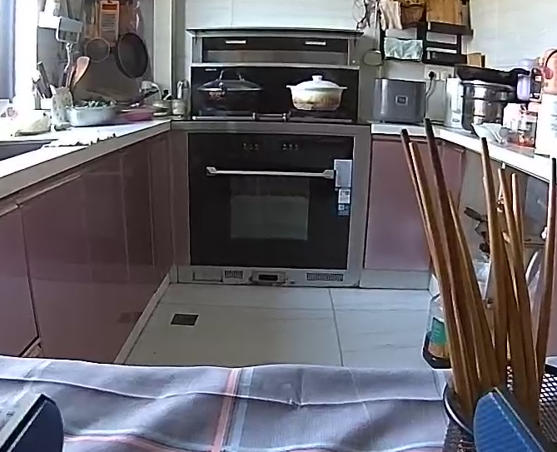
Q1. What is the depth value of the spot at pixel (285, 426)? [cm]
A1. Around 34.6 cm.

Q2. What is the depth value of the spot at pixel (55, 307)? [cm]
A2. Around 111.5 cm.

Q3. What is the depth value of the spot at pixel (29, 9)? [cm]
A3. Around 191.0 cm.

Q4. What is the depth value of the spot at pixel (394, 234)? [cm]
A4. Around 234.9 cm.

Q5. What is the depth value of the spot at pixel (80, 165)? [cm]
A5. Around 126.2 cm.

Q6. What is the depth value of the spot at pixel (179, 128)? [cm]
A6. Around 223.4 cm.

